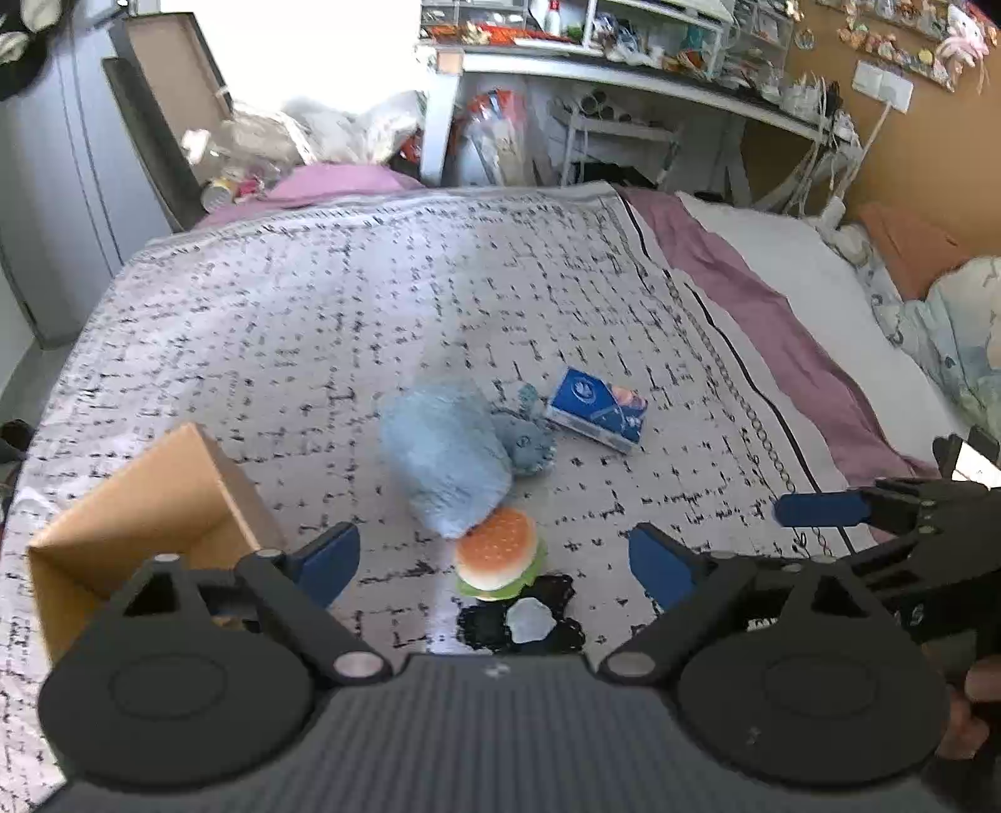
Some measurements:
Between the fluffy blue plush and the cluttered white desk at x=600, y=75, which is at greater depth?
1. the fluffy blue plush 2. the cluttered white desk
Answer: 2
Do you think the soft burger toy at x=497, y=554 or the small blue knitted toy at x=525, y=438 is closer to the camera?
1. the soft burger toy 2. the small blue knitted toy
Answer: 1
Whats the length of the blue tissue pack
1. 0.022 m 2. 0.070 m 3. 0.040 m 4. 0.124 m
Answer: 2
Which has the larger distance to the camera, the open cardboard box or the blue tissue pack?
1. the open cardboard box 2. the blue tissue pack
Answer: 2
